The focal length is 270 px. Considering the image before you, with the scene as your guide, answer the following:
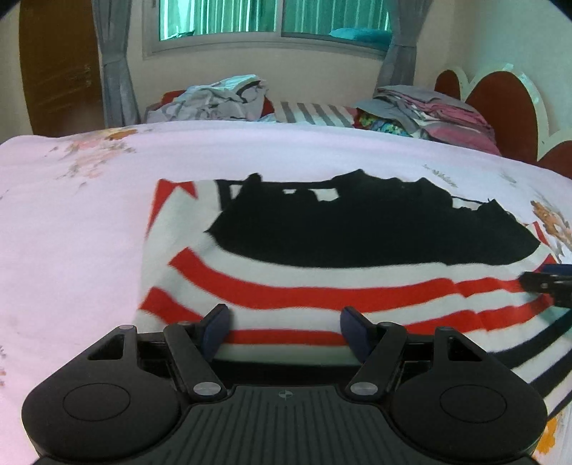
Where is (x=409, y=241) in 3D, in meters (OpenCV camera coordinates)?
(0.108, -0.007, 0.222)

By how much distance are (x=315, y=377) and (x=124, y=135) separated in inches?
17.93

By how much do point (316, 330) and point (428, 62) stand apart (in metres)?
2.046

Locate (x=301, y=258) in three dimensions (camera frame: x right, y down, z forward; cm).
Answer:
(1.0, 0.7, 19.7)

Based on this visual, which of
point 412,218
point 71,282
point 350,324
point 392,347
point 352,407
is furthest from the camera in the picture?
point 412,218

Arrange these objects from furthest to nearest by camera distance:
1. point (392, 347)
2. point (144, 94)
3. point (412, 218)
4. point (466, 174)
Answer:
point (144, 94) > point (466, 174) > point (412, 218) > point (392, 347)

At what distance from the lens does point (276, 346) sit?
144 millimetres

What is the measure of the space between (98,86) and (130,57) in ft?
0.930

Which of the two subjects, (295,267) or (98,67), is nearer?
(295,267)

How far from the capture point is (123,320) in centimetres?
15.0

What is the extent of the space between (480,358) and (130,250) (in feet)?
0.768

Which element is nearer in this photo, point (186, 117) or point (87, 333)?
point (87, 333)

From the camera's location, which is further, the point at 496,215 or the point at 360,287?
the point at 496,215

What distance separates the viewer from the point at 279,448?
0.042 metres

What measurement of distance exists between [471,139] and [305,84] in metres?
1.094

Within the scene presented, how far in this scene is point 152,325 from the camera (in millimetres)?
129

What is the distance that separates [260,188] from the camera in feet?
0.821

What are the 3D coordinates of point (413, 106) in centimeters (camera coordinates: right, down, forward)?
(52.8, -59.5, 91.6)

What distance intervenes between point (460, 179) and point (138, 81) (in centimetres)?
184.6

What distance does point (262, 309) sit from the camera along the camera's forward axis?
6.33 inches

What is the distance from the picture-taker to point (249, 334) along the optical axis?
14.8 cm

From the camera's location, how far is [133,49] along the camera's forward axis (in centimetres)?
113.3

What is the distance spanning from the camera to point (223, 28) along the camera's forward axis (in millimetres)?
1276
